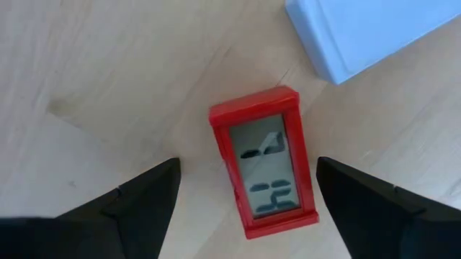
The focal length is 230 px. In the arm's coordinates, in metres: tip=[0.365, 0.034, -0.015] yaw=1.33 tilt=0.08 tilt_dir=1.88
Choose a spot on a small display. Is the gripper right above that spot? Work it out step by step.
Small display: pixel (258, 136)
Where the gripper would land: (252, 168)
Offset right in the picture ≈ -0.001 m
Offset up in the picture ≈ 0.021 m
Picture right, in the arm's axes = (cos(yaw), sin(yaw)) = (cos(1.33), sin(1.33)) = (0.238, 0.971)
Picture up, in the arm's axes = (-sin(yaw), cos(yaw)) = (-0.971, 0.238)
Move = offset right × picture right + offset up × picture up = -0.001 × (0.238, 0.971) + 0.021 × (-0.971, 0.238) = (-0.021, 0.004) m
Target = tip + move = (0.365, 0.034) + (-0.021, 0.004) = (0.344, 0.038) m
Distance to move = √((-0.021)² + 0.004²) = 0.021 m
Lined up (within 0.02 m)? 0.021 ≥ 0.02, so no
